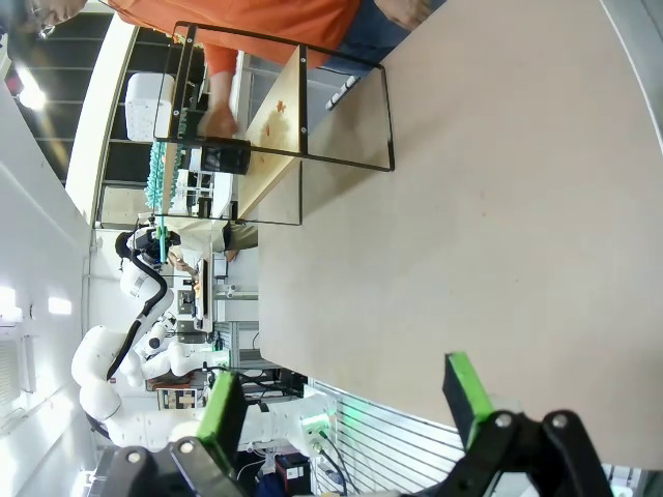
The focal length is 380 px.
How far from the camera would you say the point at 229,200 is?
6.908ft

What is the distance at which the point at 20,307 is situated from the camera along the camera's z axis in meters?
2.534

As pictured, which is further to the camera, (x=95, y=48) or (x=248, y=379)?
(x=95, y=48)

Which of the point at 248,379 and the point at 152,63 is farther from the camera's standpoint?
the point at 152,63

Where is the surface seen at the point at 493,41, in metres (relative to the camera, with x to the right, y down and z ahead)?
(0.202, -0.268, 0.380)

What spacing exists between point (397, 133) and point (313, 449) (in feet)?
2.934

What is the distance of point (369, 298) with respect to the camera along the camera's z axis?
0.633 metres

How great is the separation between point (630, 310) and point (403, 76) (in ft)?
1.582

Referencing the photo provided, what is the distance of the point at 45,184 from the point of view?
300.3 cm

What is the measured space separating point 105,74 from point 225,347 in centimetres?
515.8

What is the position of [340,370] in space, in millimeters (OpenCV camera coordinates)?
(17, 226, 715)

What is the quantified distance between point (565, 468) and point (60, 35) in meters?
7.430

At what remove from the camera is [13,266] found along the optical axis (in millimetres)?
2394

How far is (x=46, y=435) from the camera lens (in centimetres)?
279.2

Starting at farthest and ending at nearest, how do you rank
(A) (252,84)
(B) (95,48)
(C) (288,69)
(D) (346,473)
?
(B) (95,48)
(A) (252,84)
(D) (346,473)
(C) (288,69)

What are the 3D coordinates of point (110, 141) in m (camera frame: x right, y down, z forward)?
(-3.616, -1.876, 5.125)

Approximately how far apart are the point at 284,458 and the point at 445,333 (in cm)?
208.3

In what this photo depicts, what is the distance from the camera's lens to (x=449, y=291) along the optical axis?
0.459 meters

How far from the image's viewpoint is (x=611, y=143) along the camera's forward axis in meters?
0.259

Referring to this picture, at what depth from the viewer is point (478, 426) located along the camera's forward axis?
98 millimetres

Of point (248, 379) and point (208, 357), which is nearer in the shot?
point (208, 357)

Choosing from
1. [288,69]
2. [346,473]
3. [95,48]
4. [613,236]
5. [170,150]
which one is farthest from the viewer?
[95,48]

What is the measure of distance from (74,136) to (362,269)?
6.092 meters
